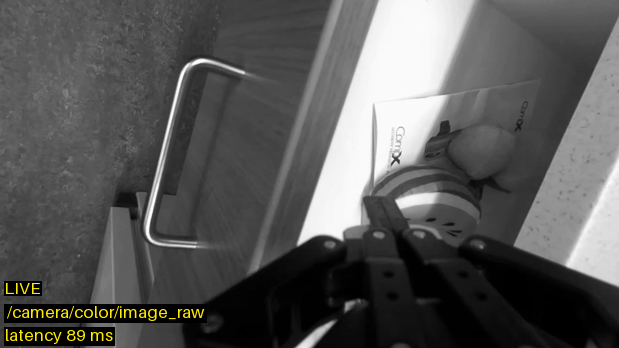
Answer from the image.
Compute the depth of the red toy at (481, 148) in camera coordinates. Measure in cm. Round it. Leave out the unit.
32
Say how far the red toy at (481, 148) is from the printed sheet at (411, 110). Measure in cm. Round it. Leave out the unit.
7
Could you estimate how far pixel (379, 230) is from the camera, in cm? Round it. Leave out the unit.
13
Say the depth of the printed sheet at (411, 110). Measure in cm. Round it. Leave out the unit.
31
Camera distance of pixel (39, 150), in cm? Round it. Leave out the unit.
82
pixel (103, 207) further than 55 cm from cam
Yep
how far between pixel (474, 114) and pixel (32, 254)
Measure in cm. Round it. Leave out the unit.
104
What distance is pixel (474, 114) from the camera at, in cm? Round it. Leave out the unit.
35
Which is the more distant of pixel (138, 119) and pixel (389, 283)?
pixel (138, 119)
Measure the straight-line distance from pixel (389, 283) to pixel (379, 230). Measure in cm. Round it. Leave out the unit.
4
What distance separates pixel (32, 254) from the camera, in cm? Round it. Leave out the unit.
89
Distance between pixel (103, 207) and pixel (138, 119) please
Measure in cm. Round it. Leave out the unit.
25
